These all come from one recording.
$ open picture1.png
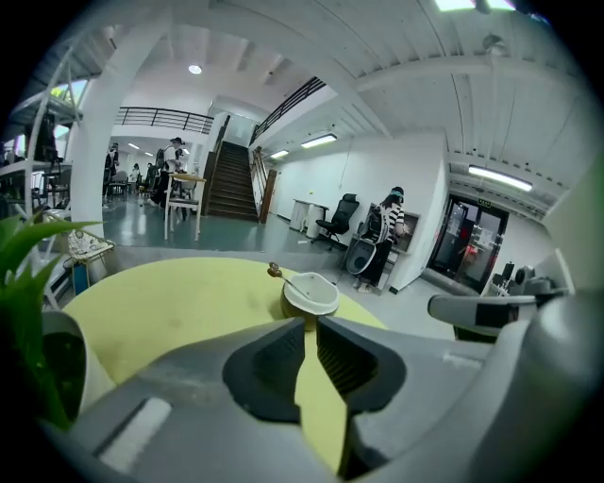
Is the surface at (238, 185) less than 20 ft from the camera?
yes

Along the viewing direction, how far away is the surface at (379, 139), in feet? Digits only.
6.9

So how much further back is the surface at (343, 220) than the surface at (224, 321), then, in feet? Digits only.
7.6

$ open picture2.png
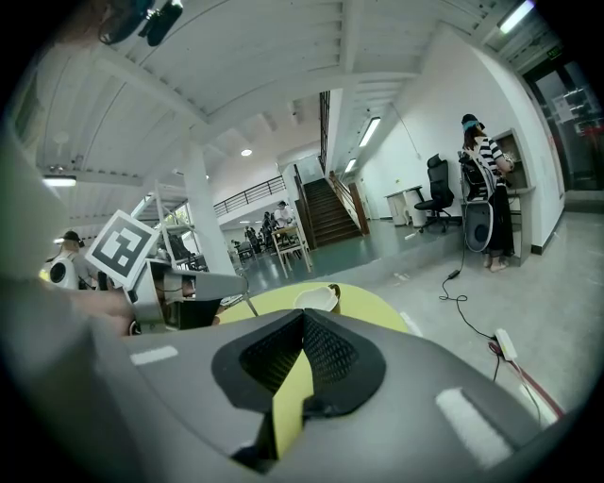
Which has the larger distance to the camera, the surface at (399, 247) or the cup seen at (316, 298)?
surface at (399, 247)

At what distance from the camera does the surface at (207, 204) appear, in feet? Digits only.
5.2

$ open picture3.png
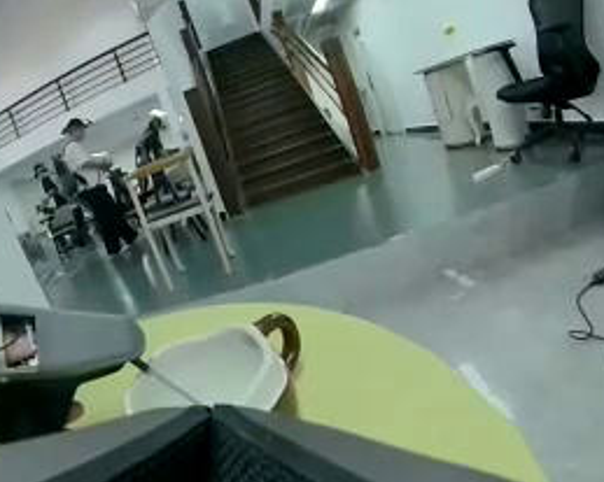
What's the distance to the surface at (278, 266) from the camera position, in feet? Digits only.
5.6

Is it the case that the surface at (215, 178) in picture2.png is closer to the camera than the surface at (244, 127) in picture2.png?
no

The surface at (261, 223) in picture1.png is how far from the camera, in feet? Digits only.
9.9

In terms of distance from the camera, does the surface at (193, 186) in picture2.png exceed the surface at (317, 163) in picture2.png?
no

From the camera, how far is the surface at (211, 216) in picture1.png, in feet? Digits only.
8.0

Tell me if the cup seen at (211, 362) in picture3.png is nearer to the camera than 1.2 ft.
yes

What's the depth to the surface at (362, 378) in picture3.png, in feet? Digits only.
0.8

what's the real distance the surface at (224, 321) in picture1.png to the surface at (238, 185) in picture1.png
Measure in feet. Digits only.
13.5

